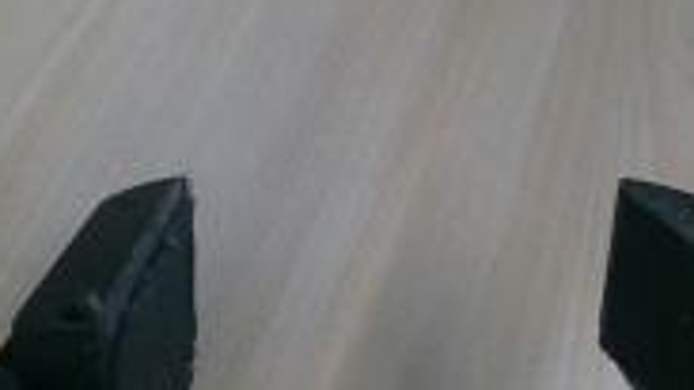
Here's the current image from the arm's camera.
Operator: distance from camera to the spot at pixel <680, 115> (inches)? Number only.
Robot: 8.2
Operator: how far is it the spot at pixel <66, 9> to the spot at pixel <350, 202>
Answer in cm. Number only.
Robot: 9.6
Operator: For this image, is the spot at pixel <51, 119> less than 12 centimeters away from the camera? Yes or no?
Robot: no
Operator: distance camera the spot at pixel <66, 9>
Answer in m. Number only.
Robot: 0.219
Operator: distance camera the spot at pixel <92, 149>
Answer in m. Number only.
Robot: 0.196
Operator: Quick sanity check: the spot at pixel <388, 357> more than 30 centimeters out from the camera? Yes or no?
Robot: no
